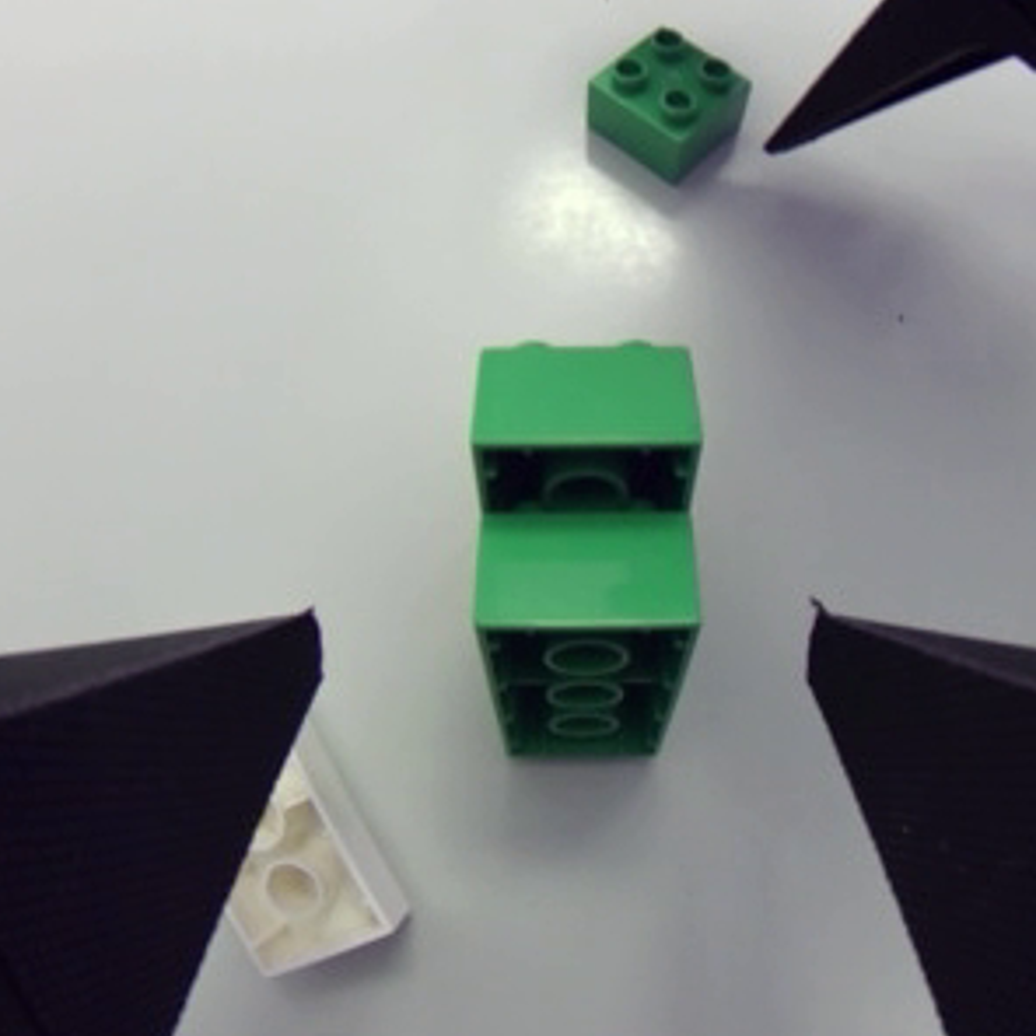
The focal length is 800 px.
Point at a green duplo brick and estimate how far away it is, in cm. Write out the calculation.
Pixel: (582, 607)
Opposite edges: (477, 633), (694, 633)
Size in pixels = 694 − 477 = 217 px
Physical size ≈ 3.1 cm
Distance from the camera = focal length × physical size / size in pixels = 800 × 3.1 / 217 = 11.4 cm
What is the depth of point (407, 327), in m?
0.191
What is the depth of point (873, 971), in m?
0.140
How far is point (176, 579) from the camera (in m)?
0.172
